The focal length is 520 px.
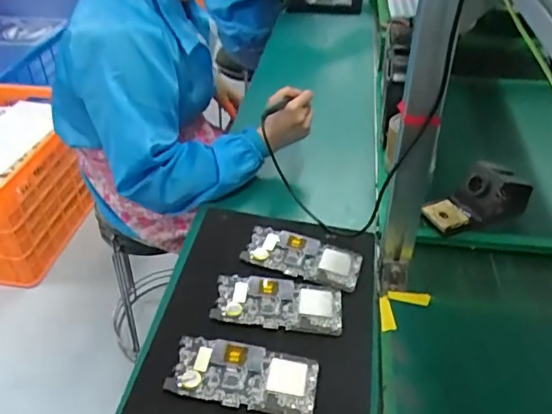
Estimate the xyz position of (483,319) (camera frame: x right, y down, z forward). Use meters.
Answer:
(0.262, 0.143, 0.659)

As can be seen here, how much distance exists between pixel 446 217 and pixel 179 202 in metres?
0.419

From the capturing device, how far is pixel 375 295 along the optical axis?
66.0 cm

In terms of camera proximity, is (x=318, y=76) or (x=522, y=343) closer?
(x=522, y=343)

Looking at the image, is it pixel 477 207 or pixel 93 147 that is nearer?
pixel 477 207

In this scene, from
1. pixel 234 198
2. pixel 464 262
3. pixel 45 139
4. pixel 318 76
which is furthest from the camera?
pixel 45 139

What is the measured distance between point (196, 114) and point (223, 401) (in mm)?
602

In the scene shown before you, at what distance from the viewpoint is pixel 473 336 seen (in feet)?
2.106

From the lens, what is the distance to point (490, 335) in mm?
642

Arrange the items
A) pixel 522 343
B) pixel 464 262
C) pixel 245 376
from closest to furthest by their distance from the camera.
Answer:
pixel 245 376 → pixel 522 343 → pixel 464 262

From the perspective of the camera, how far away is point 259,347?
22.63 inches

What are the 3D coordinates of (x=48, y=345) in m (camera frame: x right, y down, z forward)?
(-0.607, 0.369, 1.392)

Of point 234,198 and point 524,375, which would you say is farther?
point 234,198

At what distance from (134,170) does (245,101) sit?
0.351 meters

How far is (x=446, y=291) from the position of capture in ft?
2.250

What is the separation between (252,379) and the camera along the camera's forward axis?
0.549 m

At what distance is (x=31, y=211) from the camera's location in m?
1.453

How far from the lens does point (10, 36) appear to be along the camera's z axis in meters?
1.768

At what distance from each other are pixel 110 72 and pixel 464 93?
2.082 feet

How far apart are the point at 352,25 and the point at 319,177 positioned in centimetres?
43.6

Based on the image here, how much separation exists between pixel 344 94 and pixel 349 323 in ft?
2.196

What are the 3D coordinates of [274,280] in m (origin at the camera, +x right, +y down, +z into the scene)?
(-0.002, 0.092, 0.650)

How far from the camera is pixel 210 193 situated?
83.7 cm
